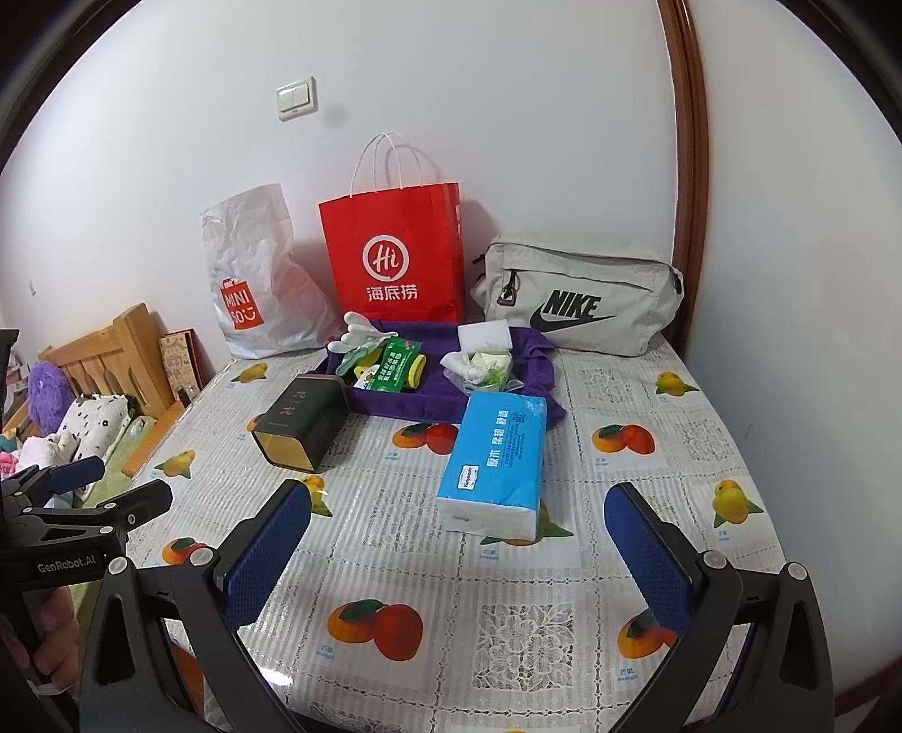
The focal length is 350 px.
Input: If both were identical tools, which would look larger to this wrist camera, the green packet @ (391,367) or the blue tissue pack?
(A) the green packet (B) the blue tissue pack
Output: (B) the blue tissue pack
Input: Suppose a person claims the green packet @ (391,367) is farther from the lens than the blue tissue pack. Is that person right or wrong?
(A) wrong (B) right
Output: (B) right
